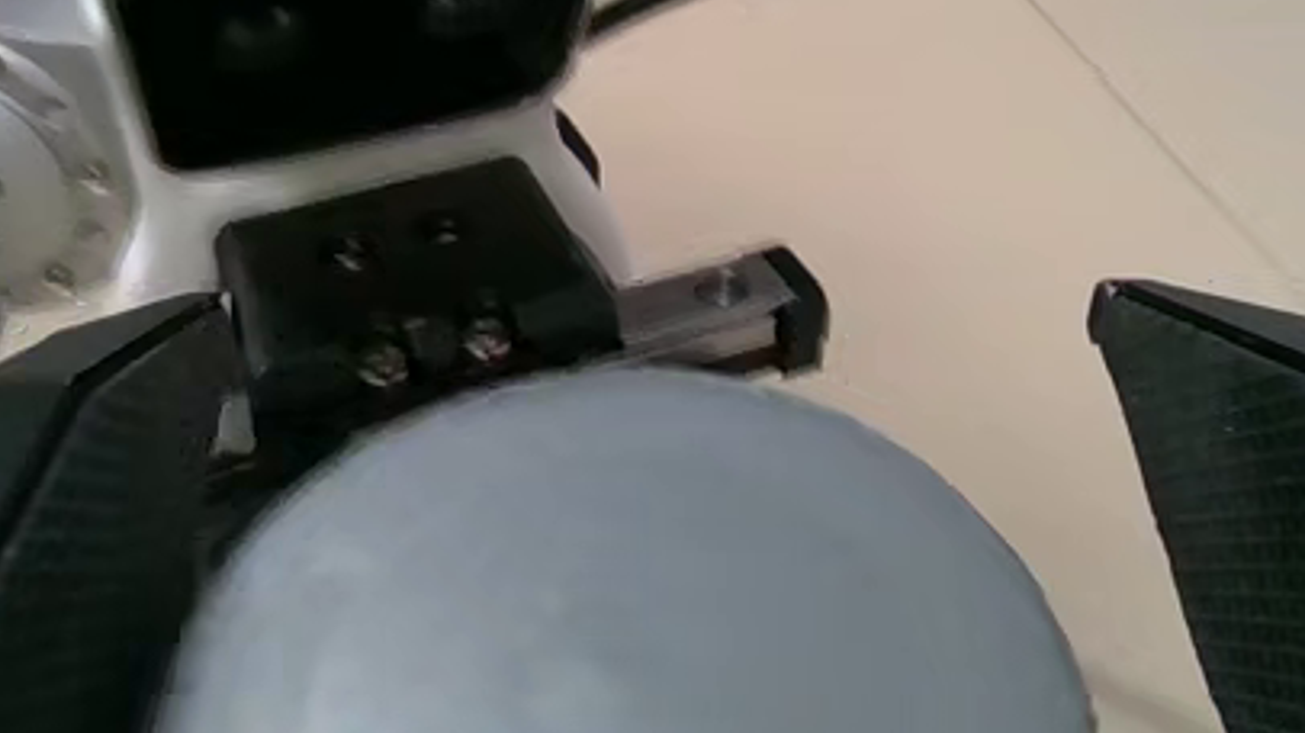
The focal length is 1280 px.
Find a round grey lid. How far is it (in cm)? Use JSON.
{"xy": [644, 673], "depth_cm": 6.7}
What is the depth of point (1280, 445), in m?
0.076
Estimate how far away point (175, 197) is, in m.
0.151
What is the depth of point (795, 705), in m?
0.067
